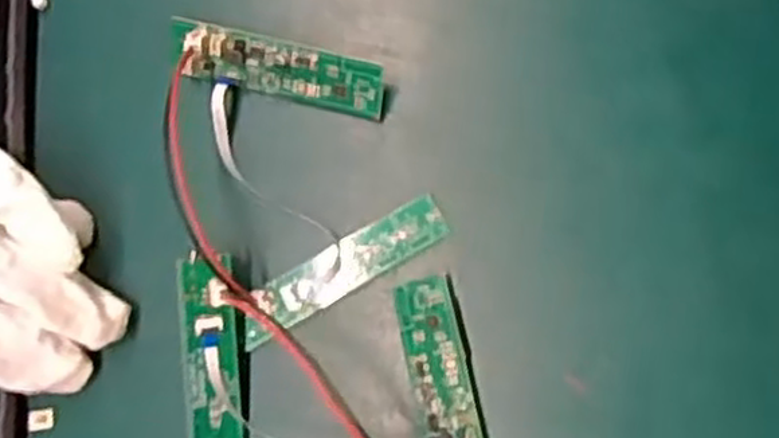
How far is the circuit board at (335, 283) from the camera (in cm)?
32.6
